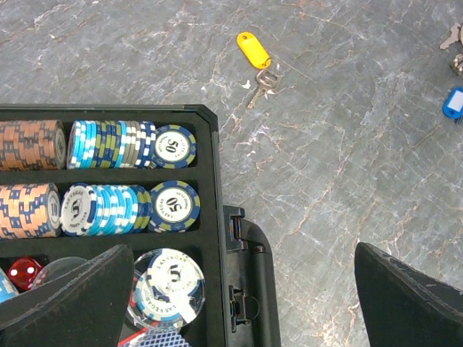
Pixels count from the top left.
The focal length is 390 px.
distance camera to the yellow-tagged key @ (250, 44): 41 cm
